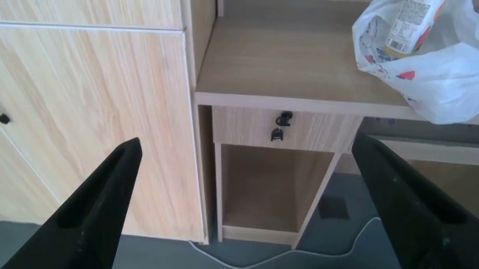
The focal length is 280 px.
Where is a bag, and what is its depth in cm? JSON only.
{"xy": [441, 77], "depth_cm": 42.7}
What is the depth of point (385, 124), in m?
0.592
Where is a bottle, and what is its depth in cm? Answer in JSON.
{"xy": [407, 24], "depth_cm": 54.2}
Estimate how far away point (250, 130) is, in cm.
58.5
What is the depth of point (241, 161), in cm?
112.6
